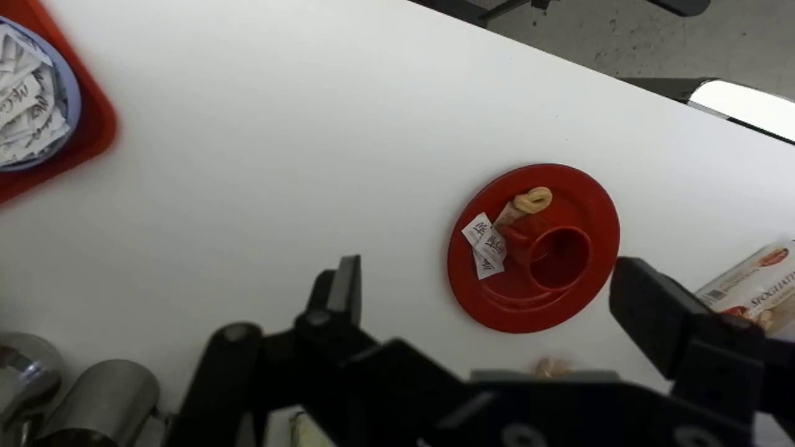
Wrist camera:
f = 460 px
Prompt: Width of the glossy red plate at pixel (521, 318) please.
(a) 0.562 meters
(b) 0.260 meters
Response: (b)

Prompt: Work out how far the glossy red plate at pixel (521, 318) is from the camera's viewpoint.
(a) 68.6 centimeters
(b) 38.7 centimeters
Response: (a)

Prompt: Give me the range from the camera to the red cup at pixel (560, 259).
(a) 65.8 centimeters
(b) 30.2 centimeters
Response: (a)

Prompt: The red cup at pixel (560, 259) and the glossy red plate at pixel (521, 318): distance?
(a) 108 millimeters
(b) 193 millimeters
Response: (a)

